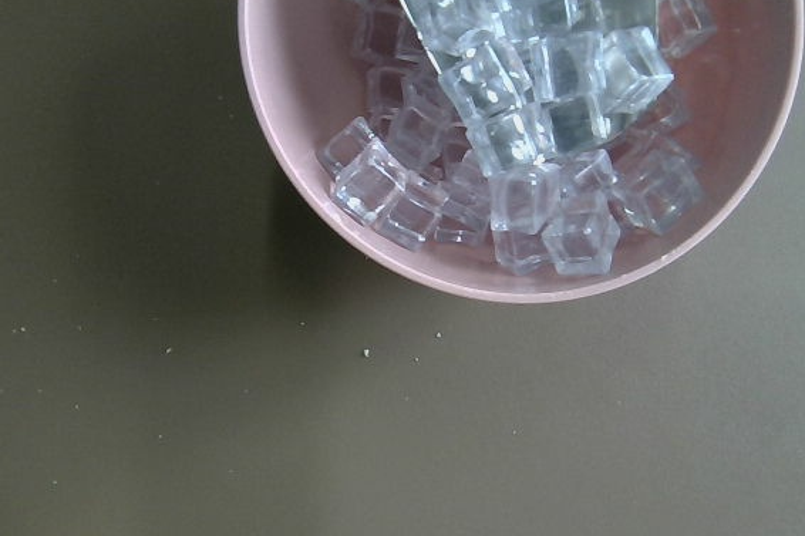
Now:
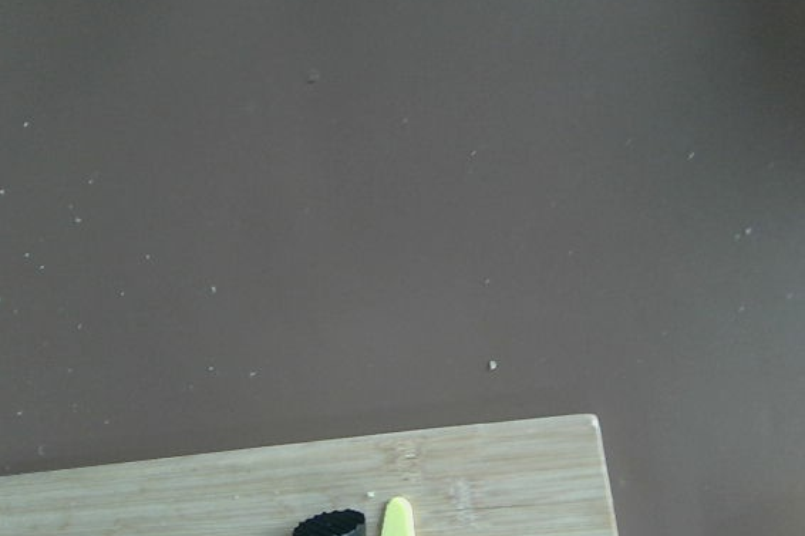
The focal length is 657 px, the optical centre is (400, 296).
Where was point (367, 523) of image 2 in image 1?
out of view
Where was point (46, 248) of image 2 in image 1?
out of view
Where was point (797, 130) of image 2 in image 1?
[60, 272]
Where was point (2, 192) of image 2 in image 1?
out of view
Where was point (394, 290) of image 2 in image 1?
out of view
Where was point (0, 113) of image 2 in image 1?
out of view
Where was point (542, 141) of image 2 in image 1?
out of view
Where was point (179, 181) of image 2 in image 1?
out of view
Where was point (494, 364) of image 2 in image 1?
out of view
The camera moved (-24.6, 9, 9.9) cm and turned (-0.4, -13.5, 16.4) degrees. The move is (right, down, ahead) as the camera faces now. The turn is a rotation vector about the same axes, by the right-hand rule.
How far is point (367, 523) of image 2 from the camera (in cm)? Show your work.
In image 1: out of view, so can't triangulate
Depth ≈ 29.4 cm
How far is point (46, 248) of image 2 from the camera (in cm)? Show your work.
In image 1: out of view, so can't triangulate
Depth ≈ 34.2 cm
